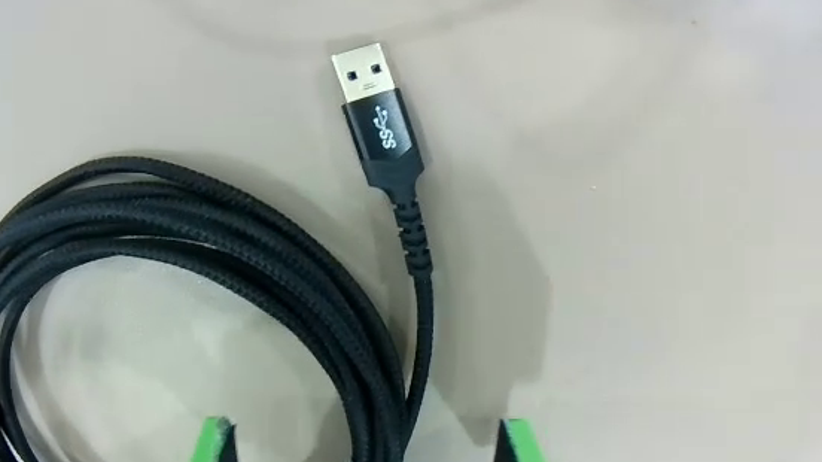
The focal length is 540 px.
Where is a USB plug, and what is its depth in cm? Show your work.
Location: (368, 85)
Edges: (354, 50), (431, 272)
Size in pixels = sqrt((431 - 354)**2 + (272 - 50)**2) = 235 px
True size ~ 5.7 cm
Depth = focal length * true size / size in pixels = 540 * 5.7 / 235 = 13.1 cm
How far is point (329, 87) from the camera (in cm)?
12.5
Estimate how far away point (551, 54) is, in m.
0.118
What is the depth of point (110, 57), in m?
0.124
